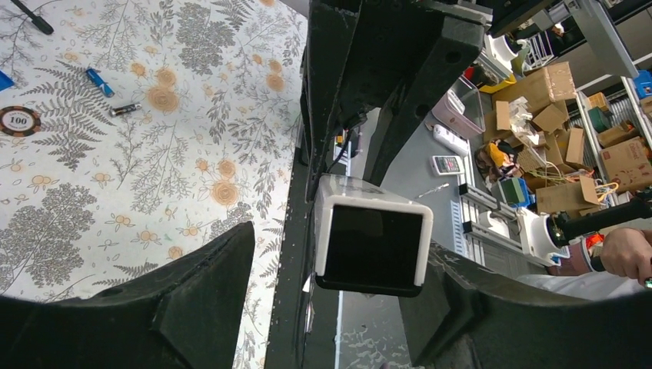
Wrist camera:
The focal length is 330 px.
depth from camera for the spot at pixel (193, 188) about 48.8cm
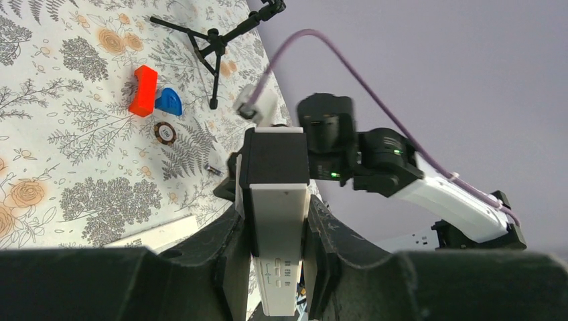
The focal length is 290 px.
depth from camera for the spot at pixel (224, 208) about 55.1cm
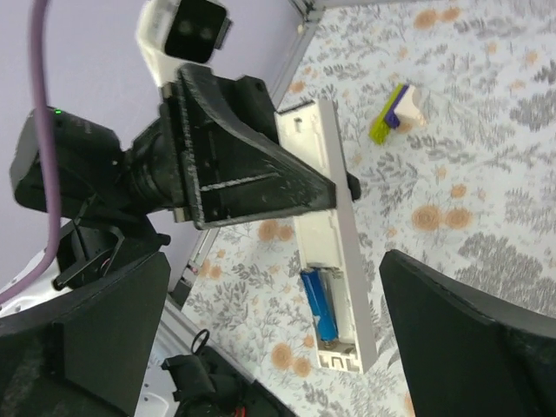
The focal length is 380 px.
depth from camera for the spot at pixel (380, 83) about 64.9cm
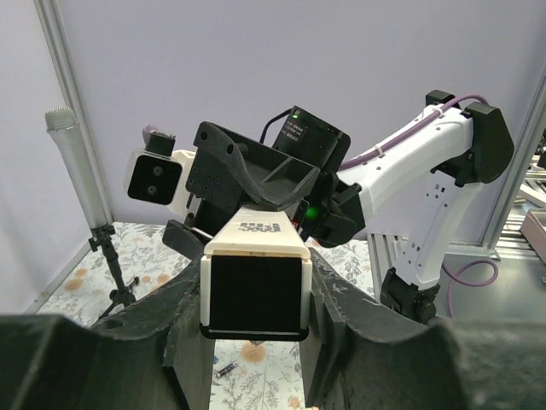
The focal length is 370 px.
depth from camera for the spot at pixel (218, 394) about 60.3cm
